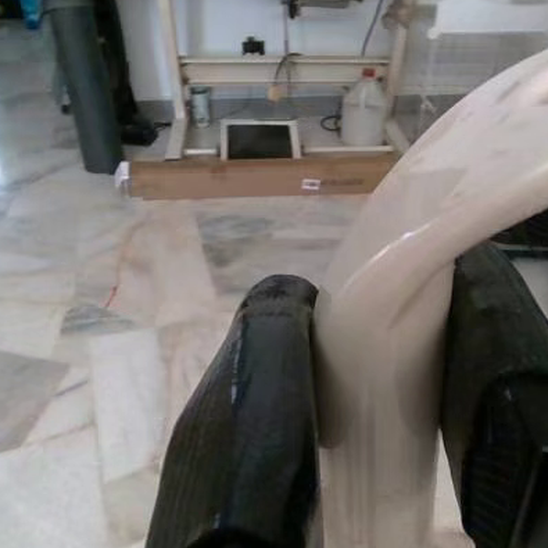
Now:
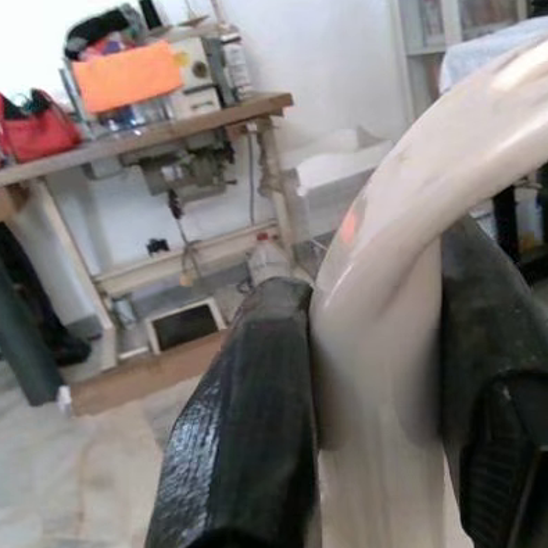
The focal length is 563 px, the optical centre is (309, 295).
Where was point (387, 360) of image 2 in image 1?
moved
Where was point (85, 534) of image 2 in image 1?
[115, 308]
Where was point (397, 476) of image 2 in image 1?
moved
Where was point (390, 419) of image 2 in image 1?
moved
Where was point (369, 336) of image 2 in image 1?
moved
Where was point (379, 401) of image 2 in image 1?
moved
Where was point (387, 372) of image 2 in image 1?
moved
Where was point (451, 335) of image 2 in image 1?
on the gripper
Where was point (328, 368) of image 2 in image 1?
on the gripper
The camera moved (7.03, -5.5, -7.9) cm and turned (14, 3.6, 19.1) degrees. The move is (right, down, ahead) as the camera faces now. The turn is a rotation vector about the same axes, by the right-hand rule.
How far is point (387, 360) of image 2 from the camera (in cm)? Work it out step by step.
Match in image 1: it moved, so can't triangulate
Depth ≈ 7.2 cm
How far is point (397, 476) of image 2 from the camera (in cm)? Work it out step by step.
Match in image 1: it moved, so can't triangulate
Depth ≈ 8.5 cm
